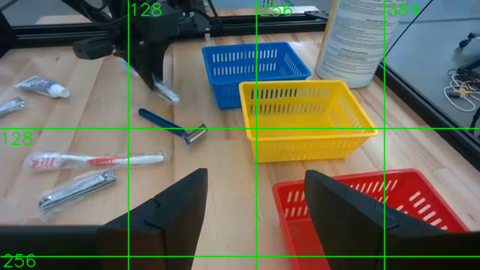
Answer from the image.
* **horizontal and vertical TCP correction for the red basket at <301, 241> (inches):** right 2.1; down 5.0
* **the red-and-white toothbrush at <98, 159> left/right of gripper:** left
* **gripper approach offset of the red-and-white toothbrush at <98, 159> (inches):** 7.0
